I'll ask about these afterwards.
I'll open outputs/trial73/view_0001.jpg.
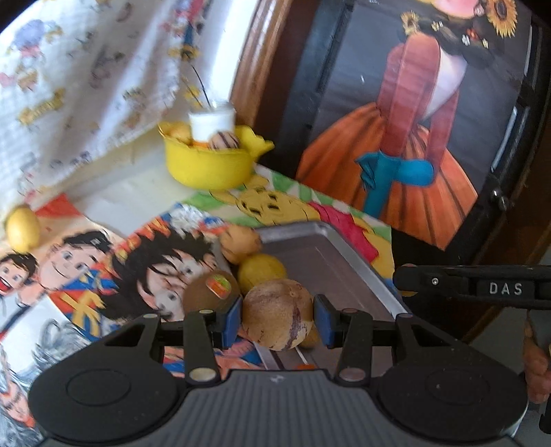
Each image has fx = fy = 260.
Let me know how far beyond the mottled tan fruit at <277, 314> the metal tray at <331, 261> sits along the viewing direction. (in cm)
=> About 24.0 centimeters
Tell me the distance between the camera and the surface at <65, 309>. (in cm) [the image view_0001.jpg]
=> About 18.3 centimeters
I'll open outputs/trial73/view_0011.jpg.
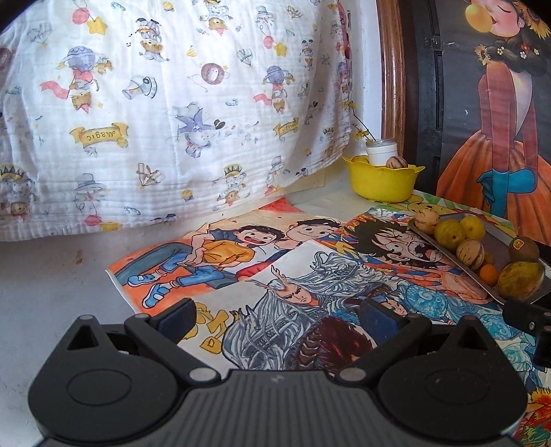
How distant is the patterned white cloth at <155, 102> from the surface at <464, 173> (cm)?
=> About 97.2 centimeters
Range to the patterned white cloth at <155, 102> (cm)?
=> About 25.7 centimeters
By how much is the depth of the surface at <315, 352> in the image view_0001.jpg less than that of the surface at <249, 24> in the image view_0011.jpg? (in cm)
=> 5.7 centimeters
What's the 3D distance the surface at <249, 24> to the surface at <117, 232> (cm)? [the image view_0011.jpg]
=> About 38.2 centimeters
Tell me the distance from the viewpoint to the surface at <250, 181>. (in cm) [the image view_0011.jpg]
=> About 41.5 centimeters
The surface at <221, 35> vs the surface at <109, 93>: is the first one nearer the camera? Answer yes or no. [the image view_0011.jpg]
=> No
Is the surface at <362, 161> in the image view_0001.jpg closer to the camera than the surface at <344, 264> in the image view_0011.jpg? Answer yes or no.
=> No
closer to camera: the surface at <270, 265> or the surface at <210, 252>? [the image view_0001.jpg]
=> The surface at <270, 265>
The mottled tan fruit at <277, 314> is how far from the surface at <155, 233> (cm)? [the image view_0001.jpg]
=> About 26.3 centimeters
